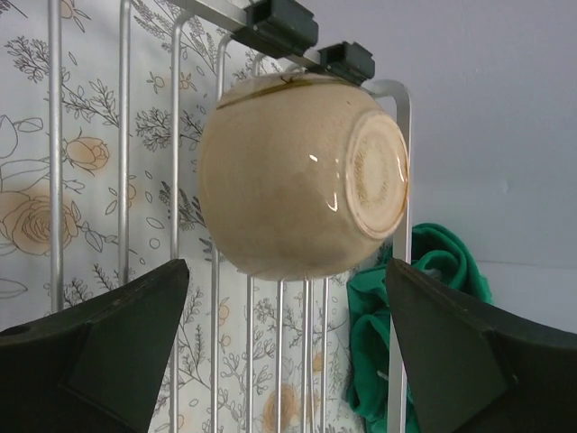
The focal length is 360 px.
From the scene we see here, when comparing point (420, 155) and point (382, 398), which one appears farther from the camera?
point (420, 155)

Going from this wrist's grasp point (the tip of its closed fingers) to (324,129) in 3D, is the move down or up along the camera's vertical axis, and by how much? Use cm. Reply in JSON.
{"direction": "up", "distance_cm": 5.3}

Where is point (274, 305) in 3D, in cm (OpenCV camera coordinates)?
(-1.1, 6.5, 27.3)

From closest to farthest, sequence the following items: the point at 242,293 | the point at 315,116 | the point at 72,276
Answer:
1. the point at 315,116
2. the point at 72,276
3. the point at 242,293

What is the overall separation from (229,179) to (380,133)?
2.67 inches

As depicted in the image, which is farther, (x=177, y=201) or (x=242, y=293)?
(x=242, y=293)

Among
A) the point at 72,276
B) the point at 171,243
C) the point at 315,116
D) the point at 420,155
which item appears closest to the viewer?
the point at 315,116

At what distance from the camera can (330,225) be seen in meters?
0.13

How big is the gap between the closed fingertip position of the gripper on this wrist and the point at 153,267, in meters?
0.09

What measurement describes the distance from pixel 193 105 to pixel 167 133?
2.6cm

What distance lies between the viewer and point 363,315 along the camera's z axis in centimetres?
35.0

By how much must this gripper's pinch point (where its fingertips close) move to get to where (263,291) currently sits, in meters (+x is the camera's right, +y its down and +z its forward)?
(-0.017, 0.034, 0.114)

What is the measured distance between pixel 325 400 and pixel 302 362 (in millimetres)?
43

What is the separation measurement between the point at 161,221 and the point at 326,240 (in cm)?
10.8

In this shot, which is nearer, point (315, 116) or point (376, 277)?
point (315, 116)

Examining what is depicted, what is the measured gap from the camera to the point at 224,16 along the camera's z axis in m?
0.13

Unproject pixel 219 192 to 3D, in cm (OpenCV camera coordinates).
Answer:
(-2.7, -1.1, 13.6)

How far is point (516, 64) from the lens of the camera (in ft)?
0.81

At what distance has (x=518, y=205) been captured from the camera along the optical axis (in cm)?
40.9

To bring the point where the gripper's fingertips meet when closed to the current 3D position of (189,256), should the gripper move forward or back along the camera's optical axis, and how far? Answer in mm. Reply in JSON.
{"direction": "forward", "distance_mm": 65}

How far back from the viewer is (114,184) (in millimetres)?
180

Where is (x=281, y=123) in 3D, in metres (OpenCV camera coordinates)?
(-0.003, -0.036, 0.130)

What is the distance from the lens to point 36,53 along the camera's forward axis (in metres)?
0.15

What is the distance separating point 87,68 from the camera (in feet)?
0.55

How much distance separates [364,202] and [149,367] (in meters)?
0.10

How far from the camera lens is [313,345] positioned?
0.31 metres

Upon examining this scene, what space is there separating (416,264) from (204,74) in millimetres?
242
